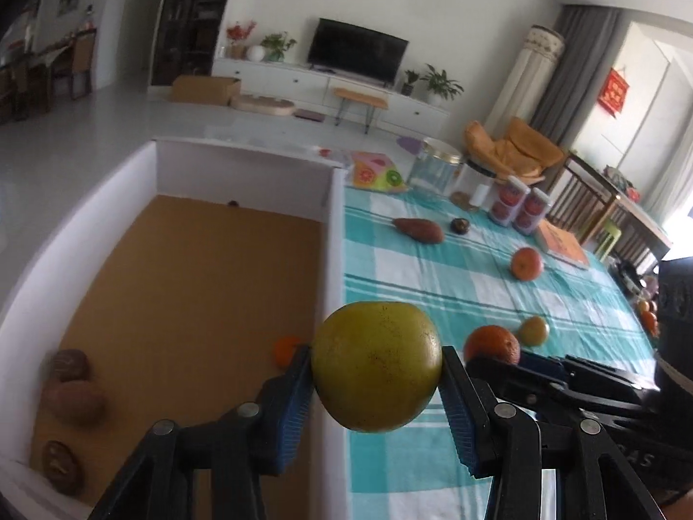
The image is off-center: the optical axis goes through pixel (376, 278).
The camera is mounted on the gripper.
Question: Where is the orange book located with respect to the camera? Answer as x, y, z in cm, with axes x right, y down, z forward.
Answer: [52.5, -8.6, 72.7]

